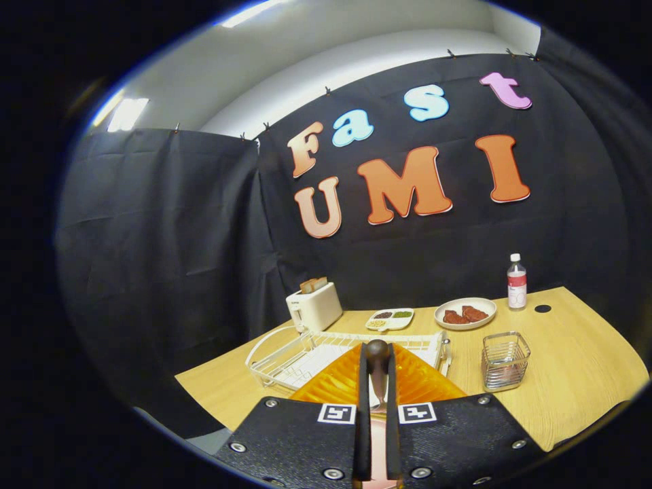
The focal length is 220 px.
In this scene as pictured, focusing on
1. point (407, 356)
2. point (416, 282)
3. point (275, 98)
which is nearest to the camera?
point (407, 356)

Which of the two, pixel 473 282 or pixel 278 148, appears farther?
pixel 278 148

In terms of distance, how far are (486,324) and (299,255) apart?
91.6cm

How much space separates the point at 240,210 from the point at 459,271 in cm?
110.3

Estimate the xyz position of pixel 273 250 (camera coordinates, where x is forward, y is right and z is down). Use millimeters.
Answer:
(1223, -297, 39)

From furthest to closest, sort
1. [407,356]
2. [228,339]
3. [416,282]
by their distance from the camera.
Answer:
[228,339] > [416,282] > [407,356]

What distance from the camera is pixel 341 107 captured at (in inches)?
36.96

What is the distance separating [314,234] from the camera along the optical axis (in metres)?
1.073

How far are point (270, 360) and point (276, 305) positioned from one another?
678mm

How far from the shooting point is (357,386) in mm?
85

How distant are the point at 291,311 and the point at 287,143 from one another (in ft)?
3.346

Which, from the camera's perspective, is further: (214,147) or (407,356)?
(214,147)

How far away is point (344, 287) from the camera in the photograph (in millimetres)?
998

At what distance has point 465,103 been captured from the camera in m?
0.591

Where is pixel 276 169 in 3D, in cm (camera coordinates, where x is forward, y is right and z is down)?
(120.7, -30.7, -49.2)

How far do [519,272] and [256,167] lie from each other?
1.431 meters

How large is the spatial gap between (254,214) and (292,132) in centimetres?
57.8

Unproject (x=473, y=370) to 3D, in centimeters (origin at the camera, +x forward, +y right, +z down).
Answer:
(29.2, 26.7, 28.4)

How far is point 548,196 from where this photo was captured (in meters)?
0.460

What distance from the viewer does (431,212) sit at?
0.738 meters

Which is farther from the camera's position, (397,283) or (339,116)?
(339,116)

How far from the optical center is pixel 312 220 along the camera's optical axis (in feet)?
3.507

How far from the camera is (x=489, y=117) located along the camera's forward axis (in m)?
0.545
